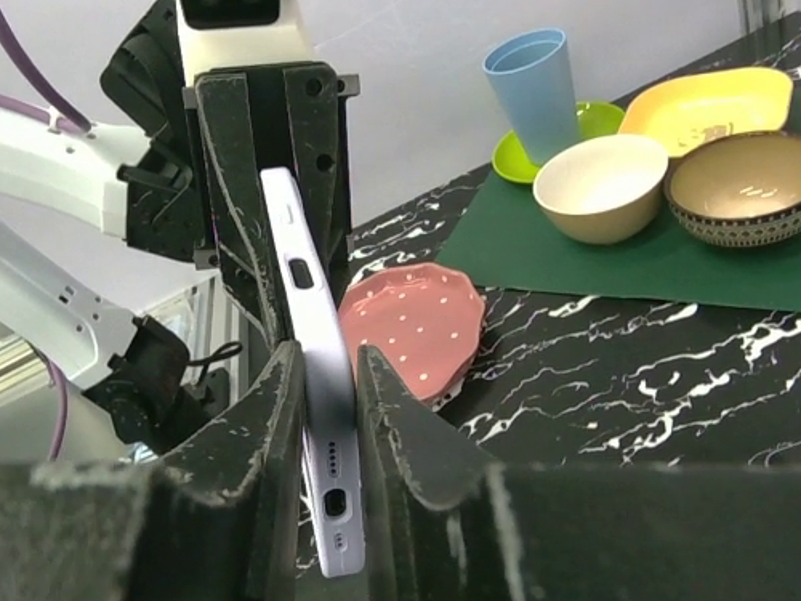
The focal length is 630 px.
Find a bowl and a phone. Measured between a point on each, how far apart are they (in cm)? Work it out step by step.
Bowl: at (596, 189), depth ≈ 59.2 cm
Phone: at (329, 425), depth ≈ 14.3 cm
Offset in the image plane ≈ 27.2 cm
Depth offset = 59.2 - 14.3 = 44.9 cm
Total distance = √(offset in the image plane² + depth offset²) = √(27.2² + 44.9²) = 52.5 cm
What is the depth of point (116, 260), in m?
0.855
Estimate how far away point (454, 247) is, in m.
0.683
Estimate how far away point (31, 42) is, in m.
0.690
